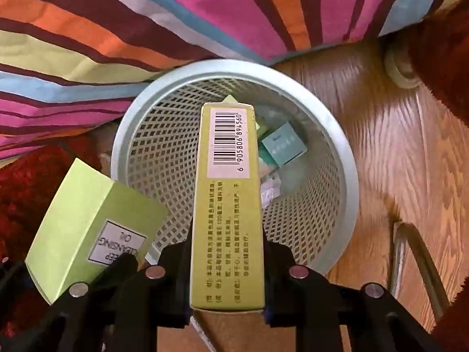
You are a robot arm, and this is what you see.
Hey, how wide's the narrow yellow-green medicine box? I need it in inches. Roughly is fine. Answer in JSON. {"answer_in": 1}
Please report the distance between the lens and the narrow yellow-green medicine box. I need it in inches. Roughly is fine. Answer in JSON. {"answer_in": 3}
